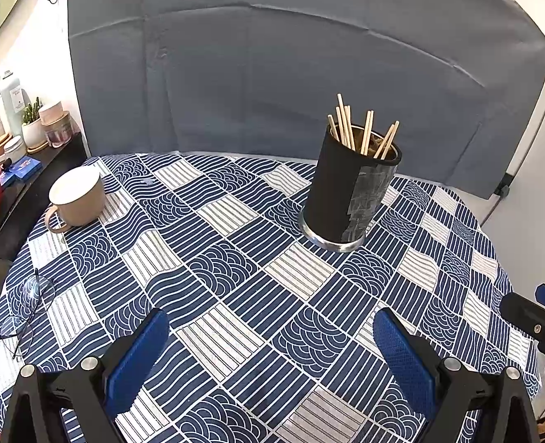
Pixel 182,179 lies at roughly 46.1 cm from the camera.
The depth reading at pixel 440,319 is 30.6 cm.
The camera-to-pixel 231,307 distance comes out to 29.2 cm.
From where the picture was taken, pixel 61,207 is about 28.9 cm away.
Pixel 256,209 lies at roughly 42.4 cm from the camera.
